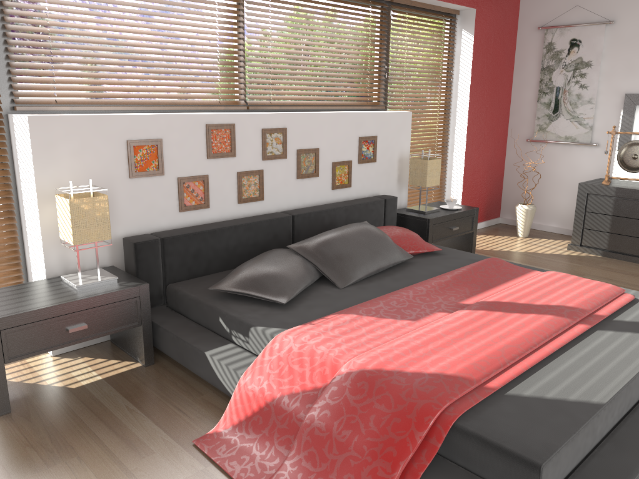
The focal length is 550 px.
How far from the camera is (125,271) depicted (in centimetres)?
297

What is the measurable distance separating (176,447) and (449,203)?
3133 millimetres

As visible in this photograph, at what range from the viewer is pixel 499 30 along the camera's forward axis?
5.36m

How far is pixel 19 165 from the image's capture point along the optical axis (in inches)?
109

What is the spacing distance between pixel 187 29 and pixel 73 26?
2.24ft

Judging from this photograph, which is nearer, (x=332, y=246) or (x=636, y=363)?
(x=636, y=363)

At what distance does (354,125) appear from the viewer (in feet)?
13.4

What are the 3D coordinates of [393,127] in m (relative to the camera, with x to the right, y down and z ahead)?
(0.59, -0.88, 4.38)

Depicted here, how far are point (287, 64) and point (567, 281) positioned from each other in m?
2.37

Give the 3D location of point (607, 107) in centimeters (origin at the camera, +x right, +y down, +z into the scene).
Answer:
(265, -122, 510)

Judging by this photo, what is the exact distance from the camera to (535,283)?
2917mm

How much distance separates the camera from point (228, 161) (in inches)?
133

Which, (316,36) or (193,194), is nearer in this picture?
(193,194)

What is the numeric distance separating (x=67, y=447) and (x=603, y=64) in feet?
17.1

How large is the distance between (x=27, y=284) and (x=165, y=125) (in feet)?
3.53

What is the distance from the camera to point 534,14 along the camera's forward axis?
5437 millimetres

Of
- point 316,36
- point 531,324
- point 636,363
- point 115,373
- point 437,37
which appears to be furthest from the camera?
point 437,37

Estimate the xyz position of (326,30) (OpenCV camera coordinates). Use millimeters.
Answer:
(48, -1536, 4067)

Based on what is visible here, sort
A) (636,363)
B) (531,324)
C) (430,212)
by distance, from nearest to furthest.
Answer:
1. (636,363)
2. (531,324)
3. (430,212)

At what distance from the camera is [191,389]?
2.53 m

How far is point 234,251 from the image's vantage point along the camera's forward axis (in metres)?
3.29

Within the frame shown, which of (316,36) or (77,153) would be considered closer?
(77,153)

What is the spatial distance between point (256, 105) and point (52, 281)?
5.96 feet
